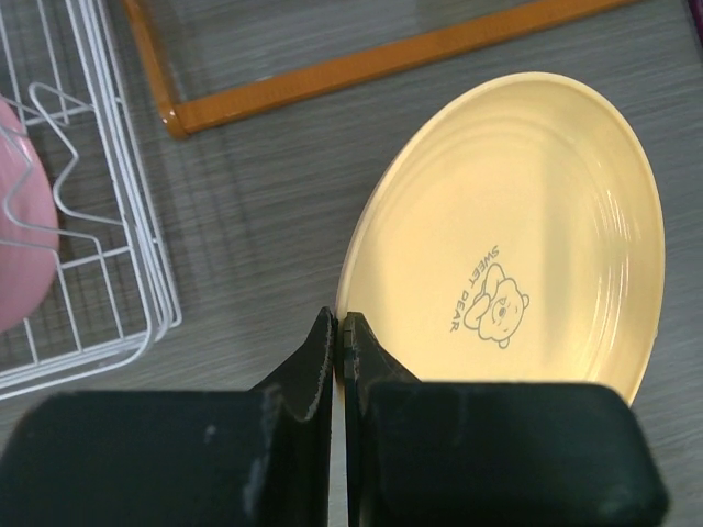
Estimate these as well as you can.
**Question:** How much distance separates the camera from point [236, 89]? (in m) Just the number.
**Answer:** 0.319

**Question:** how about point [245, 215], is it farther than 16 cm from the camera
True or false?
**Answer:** True.

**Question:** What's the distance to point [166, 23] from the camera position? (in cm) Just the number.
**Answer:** 34.0

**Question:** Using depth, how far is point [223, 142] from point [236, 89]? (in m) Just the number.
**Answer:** 0.042

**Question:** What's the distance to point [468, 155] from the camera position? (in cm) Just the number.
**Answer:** 17.5

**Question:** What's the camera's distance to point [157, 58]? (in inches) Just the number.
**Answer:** 12.1

